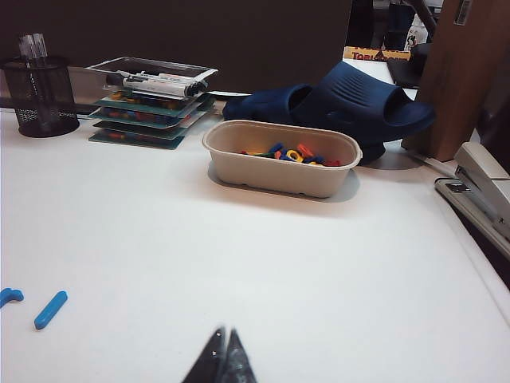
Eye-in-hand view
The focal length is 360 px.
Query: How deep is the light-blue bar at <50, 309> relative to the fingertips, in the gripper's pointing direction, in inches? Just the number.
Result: 4.5
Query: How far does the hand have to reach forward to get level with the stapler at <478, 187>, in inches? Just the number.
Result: 11.3
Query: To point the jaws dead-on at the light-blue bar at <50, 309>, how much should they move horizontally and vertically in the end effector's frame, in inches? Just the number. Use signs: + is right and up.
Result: (-5.7, -5.1)
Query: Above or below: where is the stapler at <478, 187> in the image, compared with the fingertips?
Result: above
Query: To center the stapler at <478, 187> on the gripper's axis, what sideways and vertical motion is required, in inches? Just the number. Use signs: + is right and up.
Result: (9.6, -5.0)
